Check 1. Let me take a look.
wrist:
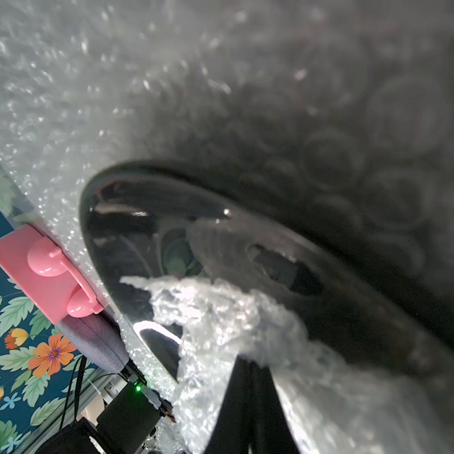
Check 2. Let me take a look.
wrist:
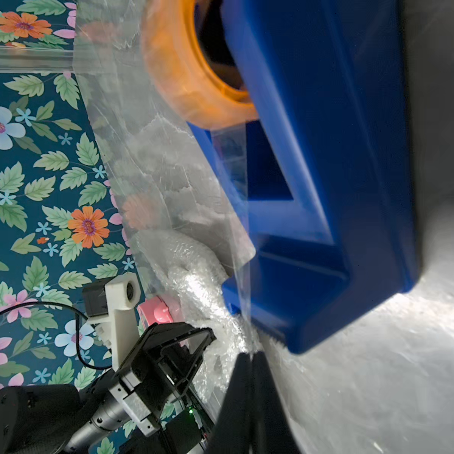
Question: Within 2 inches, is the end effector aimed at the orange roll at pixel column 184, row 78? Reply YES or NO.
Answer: NO.

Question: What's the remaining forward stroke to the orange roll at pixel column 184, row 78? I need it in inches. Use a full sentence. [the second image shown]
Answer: Ignoring sideways offset, the orange roll at pixel column 184, row 78 is ahead of the fingertips along the approach axis by 0.6 inches.

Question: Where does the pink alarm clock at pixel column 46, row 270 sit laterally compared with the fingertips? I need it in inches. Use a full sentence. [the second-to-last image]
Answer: With respect to the gripper tips, the lateral displacement of the pink alarm clock at pixel column 46, row 270 is 7.4 inches to the left.

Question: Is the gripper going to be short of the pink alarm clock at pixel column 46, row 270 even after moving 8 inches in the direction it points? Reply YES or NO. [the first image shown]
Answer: NO.

